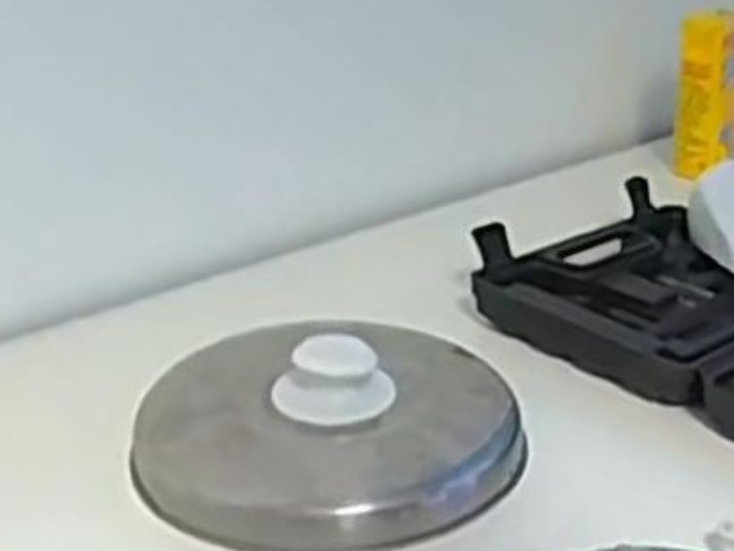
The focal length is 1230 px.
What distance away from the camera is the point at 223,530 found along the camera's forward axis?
0.57 meters

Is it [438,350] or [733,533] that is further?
[438,350]

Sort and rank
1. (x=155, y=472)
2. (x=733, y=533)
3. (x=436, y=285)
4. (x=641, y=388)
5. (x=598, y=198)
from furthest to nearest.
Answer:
1. (x=598, y=198)
2. (x=436, y=285)
3. (x=641, y=388)
4. (x=155, y=472)
5. (x=733, y=533)

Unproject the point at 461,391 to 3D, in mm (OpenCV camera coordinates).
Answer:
(48, 60, 635)

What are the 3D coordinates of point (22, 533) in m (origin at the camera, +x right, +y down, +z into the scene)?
(-0.149, 0.116, 0.583)

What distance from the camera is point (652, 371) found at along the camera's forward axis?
26.26 inches

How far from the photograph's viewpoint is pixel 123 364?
712 mm

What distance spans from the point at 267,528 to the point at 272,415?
66 mm

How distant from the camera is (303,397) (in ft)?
2.05

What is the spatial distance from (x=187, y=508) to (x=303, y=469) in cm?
5.4

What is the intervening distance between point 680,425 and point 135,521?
28.8 centimetres

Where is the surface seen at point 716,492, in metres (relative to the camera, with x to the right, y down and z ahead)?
(0.168, 0.105, 0.573)

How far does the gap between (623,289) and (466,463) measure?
243 mm

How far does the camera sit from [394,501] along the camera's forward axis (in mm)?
561

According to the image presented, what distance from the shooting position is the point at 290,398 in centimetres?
62.5

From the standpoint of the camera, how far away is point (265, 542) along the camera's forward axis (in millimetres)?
562

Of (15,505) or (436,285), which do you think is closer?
(15,505)

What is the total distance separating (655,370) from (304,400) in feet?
0.63

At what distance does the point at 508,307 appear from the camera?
74.1cm

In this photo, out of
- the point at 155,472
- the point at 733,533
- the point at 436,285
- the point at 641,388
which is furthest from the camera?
the point at 436,285

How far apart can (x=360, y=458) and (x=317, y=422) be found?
39 millimetres

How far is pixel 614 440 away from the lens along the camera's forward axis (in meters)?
0.63

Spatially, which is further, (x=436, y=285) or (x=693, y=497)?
(x=436, y=285)
